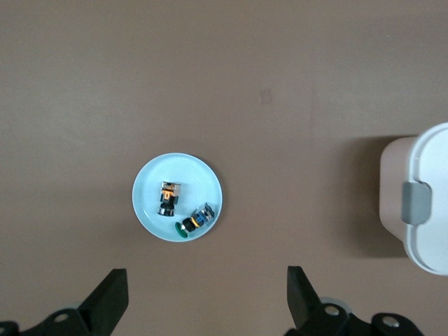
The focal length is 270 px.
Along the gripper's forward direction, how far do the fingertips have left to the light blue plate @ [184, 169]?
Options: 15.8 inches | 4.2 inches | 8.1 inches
15.8 inches
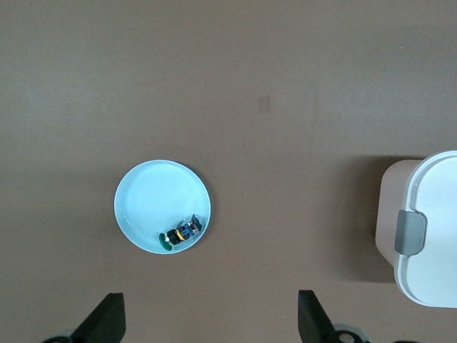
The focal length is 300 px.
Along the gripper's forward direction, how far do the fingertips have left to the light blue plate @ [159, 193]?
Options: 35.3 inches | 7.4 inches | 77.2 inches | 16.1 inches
16.1 inches
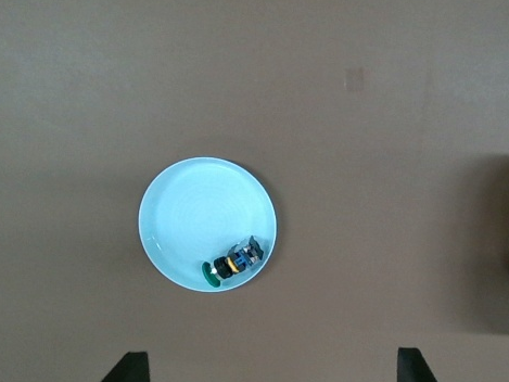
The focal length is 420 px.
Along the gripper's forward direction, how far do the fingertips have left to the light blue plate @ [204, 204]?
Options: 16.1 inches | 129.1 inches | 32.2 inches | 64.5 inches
16.1 inches
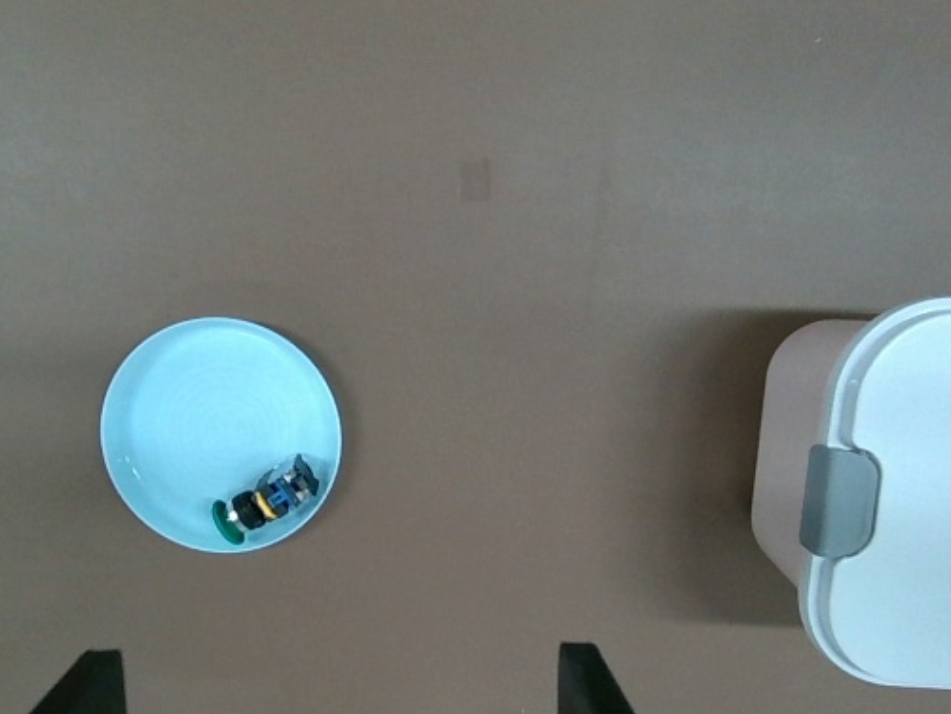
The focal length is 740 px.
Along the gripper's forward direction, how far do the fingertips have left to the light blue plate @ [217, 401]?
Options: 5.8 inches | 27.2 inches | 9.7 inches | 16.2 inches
16.2 inches
